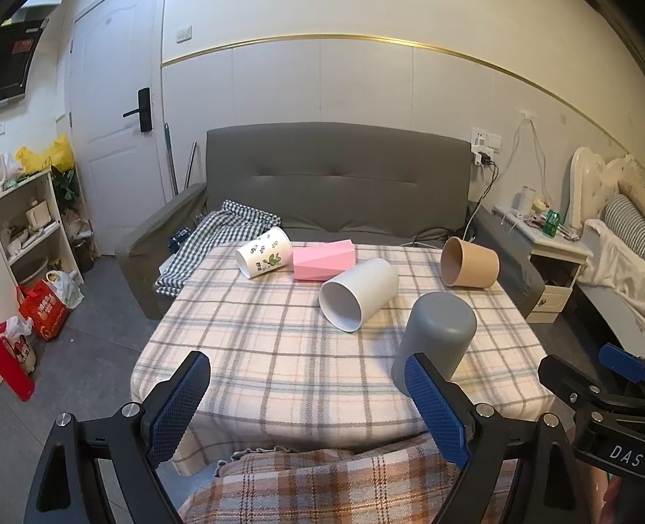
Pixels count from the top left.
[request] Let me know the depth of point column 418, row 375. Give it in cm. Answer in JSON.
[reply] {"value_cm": 9.3}
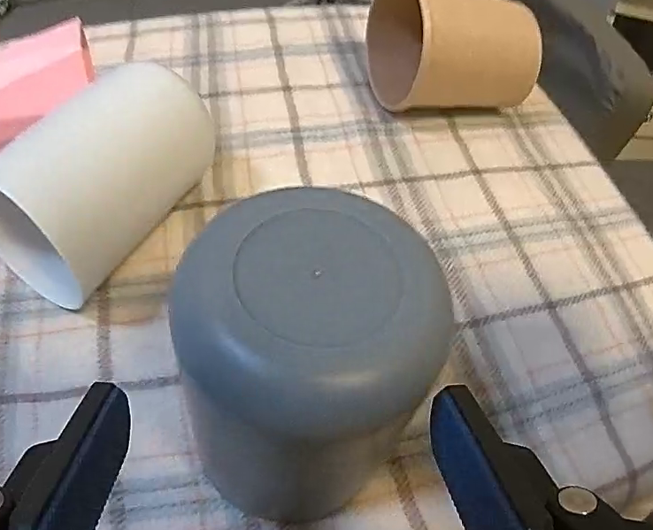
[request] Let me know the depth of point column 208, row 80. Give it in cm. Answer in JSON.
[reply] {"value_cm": 33.2}
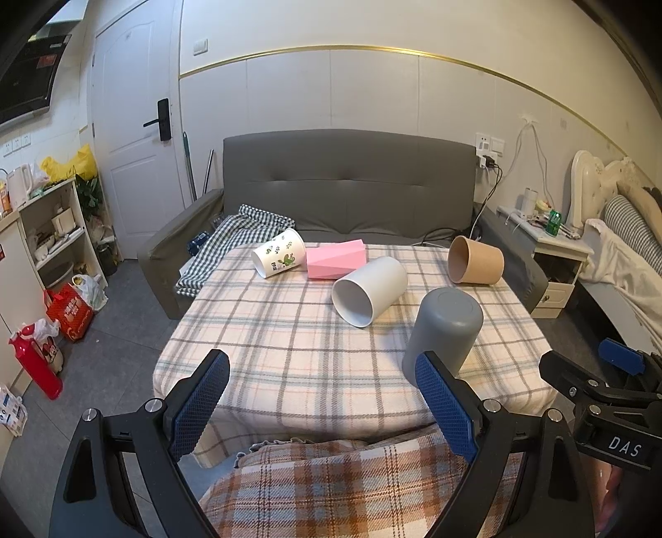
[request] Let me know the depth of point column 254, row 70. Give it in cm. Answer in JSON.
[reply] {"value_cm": 85.2}
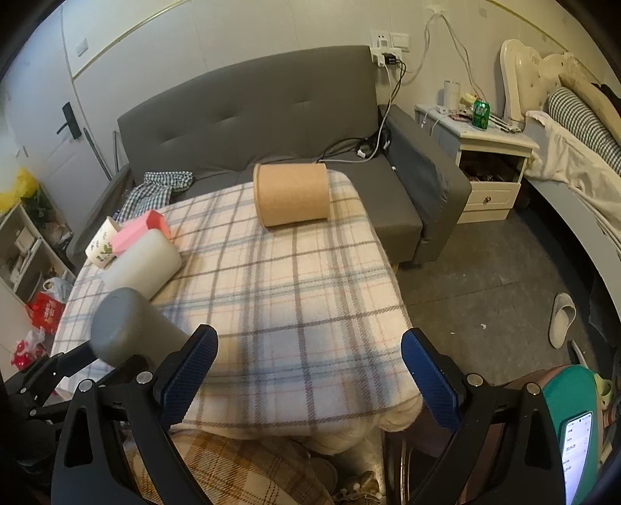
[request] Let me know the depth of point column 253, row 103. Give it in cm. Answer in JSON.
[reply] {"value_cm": 74.6}
